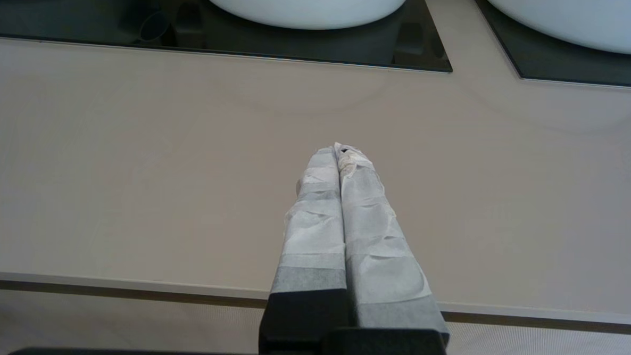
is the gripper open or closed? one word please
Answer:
closed
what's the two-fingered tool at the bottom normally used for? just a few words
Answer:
grabbing and holding things
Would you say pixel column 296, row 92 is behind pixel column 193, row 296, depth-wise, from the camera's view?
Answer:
yes
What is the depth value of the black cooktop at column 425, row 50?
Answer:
418mm
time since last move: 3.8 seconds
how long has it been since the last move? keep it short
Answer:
3.8 seconds
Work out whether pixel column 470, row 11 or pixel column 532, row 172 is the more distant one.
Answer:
pixel column 470, row 11
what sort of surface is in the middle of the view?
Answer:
a plain beige counter or tabletop
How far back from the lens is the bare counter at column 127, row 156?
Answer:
288mm
